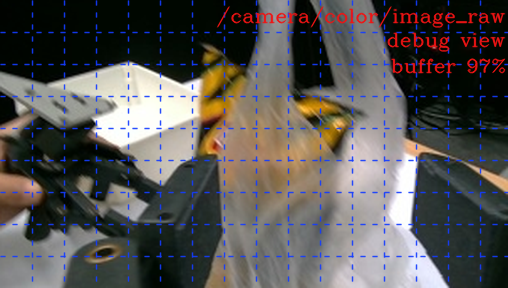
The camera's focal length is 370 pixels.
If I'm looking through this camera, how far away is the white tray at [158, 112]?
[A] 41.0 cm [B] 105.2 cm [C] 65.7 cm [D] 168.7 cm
[C]
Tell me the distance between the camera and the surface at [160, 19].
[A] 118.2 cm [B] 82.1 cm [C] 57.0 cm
[A]
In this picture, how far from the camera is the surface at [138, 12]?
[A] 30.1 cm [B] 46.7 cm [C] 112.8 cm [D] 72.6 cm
[C]
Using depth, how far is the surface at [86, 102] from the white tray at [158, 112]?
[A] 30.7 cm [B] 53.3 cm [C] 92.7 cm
[A]
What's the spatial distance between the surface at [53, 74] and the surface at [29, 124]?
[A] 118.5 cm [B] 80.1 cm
[B]
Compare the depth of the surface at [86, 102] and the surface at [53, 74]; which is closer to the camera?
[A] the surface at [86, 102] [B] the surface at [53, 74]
[A]
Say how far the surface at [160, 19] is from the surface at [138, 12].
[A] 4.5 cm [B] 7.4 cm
[B]
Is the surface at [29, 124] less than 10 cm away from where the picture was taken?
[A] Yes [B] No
[B]
